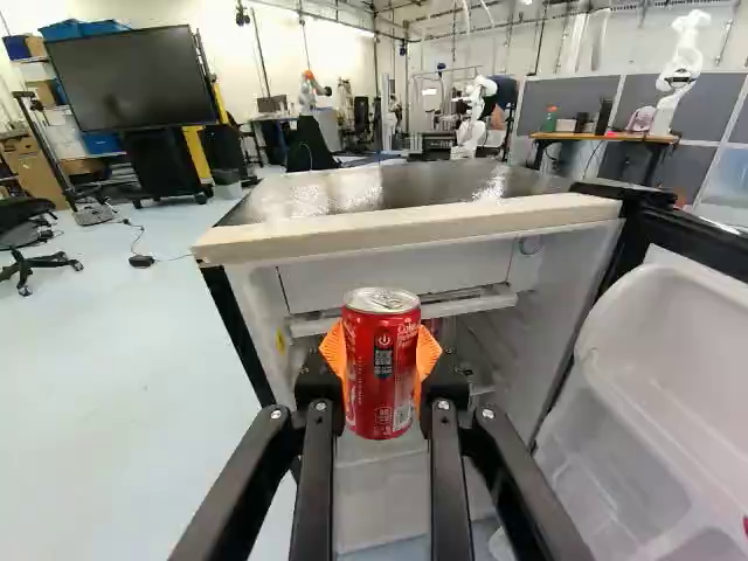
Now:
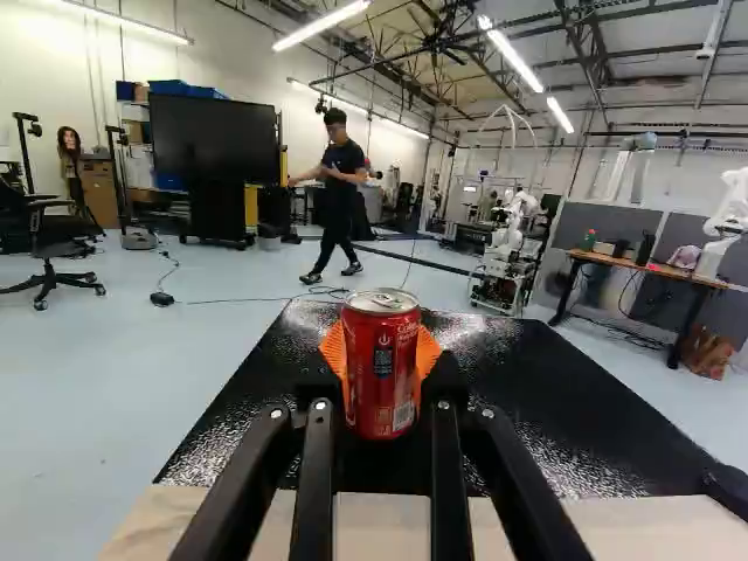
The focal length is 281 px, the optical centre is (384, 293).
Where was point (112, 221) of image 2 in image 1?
[59, 200]
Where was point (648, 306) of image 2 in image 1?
[609, 177]
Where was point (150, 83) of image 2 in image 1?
[41, 31]
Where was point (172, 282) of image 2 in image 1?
[144, 243]
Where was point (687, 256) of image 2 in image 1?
[644, 118]
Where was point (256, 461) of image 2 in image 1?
on the gripper
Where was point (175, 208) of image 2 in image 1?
[118, 173]
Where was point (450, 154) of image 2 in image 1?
[402, 52]
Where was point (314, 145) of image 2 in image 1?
[248, 67]
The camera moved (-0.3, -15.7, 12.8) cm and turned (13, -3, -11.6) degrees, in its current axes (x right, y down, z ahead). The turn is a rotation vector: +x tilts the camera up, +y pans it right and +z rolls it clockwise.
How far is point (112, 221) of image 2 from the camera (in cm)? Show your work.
In image 1: (59, 200)
Lens distortion: too large to triangulate
Estimated depth ≈ 417.9 cm
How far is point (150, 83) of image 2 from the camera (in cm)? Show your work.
In image 1: (41, 31)
Lens distortion: too large to triangulate
Estimated depth ≈ 353.5 cm
